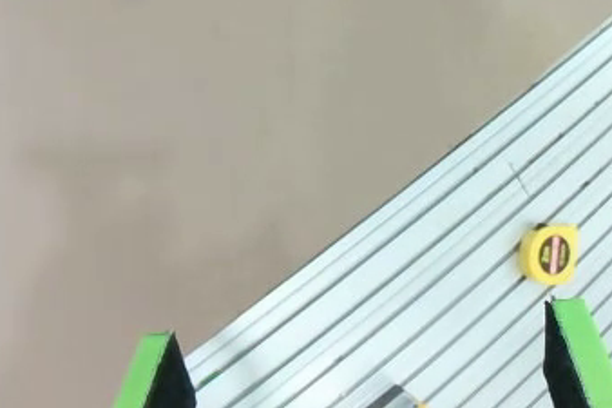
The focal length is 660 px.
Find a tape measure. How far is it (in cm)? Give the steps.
Position in the image: (547, 249)
Edges: (548, 225), (548, 285)
Size in the image = 285 - 225 = 60 px
True size ~ 5.9 cm
Distance = focal length * true size / size in the image = 660 * 5.9 / 60 = 64.9 cm
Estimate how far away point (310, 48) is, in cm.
42.0
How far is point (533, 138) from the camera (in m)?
0.641
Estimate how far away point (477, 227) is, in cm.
61.9
